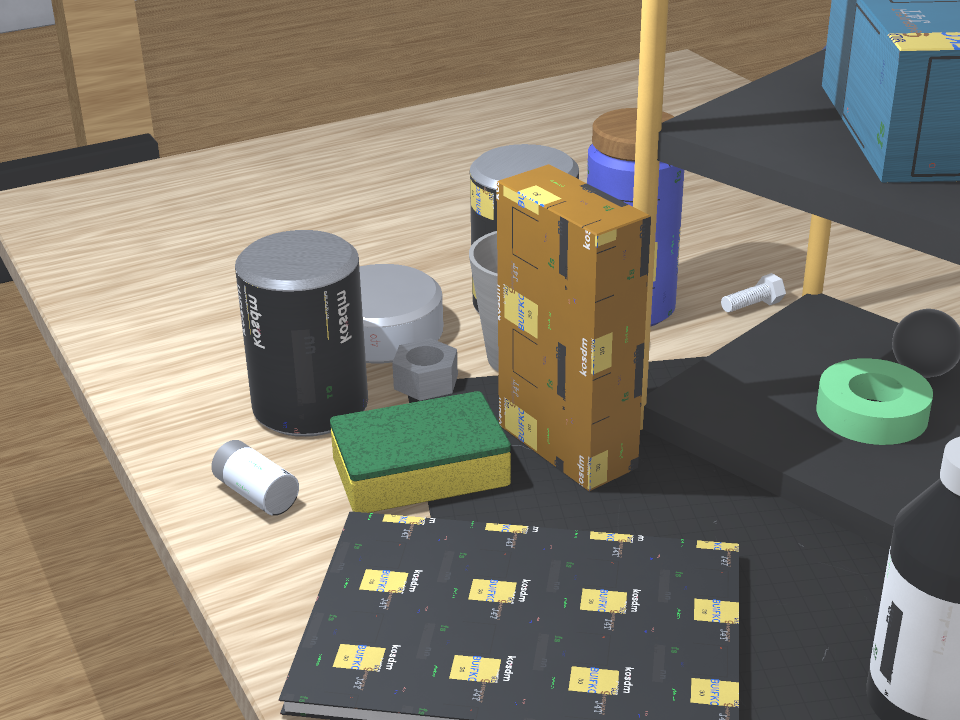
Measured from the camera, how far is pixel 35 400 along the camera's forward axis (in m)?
2.148

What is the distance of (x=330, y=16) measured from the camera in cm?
368.9

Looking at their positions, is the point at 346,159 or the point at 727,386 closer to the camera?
the point at 727,386

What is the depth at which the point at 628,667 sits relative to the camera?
2.261 ft

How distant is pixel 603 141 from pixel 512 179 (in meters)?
0.145

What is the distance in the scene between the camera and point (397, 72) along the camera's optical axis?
10.921 ft

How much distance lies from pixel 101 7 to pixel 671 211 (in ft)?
5.698

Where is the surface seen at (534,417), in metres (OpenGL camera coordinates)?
(0.032, -0.034, -0.848)

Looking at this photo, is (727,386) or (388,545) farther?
(727,386)

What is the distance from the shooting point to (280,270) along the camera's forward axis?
0.835 metres

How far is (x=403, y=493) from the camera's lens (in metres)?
0.810

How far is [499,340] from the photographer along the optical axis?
85.1 centimetres

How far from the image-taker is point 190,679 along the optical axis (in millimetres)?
1639

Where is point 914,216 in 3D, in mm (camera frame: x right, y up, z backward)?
(209, 69, -683)

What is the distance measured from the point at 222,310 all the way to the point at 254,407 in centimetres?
15.2

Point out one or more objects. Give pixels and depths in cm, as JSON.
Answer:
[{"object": "sponge", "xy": [420, 452], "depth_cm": 81.0}]

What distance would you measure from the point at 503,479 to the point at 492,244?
0.184 metres
